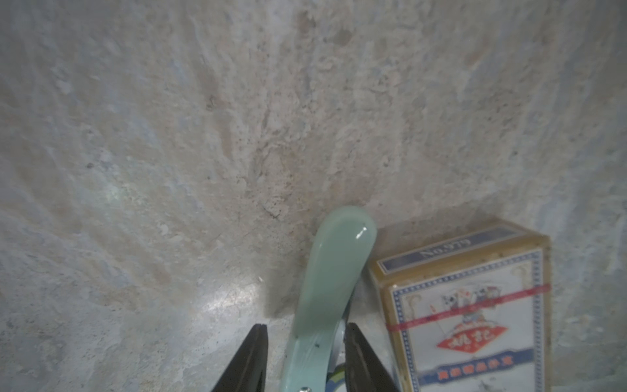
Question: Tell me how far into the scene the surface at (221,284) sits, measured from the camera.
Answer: Along the camera's viewing axis, the surface at (221,284) is 10.3 cm out.

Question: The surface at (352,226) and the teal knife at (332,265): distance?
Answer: In the real scene, the surface at (352,226) and the teal knife at (332,265) are separated by 1.7 cm, point to point.

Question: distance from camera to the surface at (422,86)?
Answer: The surface at (422,86) sits 8.1 cm from the camera.

